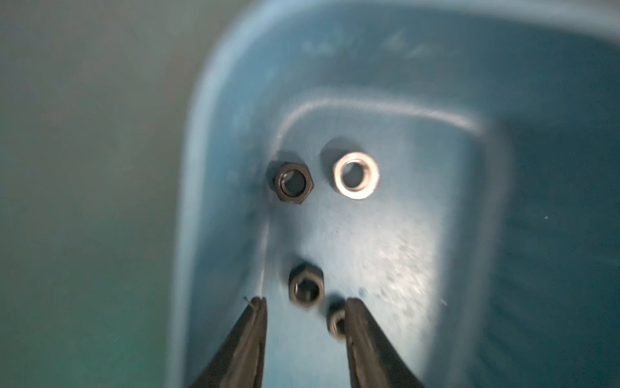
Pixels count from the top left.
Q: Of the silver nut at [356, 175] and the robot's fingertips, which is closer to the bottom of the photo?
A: The robot's fingertips.
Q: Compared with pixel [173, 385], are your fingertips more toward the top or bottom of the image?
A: Top.
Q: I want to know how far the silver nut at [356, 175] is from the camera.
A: 12.4 centimeters.
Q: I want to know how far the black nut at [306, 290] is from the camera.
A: 12.9 centimeters.
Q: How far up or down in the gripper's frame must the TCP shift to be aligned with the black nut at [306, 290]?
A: Down 2.1 centimeters.
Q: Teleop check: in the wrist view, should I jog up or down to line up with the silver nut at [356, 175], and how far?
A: Up 3.8 centimeters.
